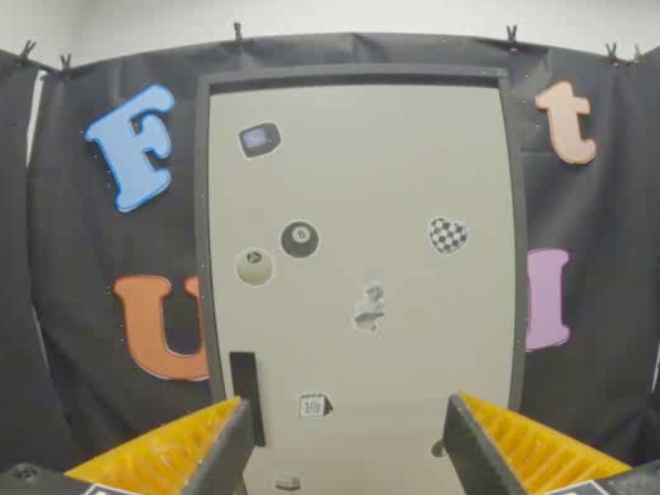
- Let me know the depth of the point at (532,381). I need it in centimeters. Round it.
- Around 111 cm.
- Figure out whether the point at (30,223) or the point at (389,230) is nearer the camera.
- The point at (389,230), by the look of it.
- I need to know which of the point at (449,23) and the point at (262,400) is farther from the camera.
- It's the point at (449,23).
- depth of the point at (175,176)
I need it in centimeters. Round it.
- Depth: 103 cm.
